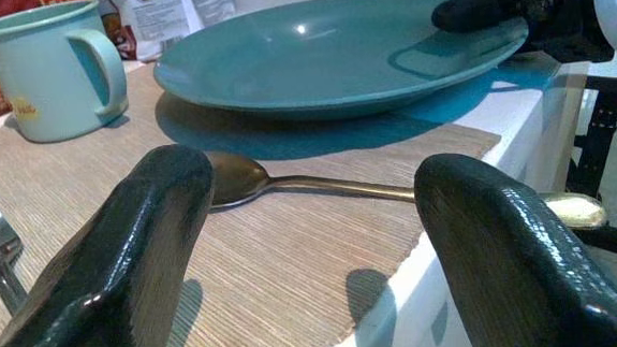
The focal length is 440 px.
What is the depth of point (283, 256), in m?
0.161
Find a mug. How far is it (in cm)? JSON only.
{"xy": [57, 69], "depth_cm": 27.2}
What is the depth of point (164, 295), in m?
0.077
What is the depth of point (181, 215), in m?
0.084
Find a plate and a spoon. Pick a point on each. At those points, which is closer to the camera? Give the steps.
Plate: at (351, 55), depth ~ 32.0 cm
Spoon: at (241, 178), depth ~ 20.2 cm
Comparison: 20.2 < 32.0
Closer: spoon
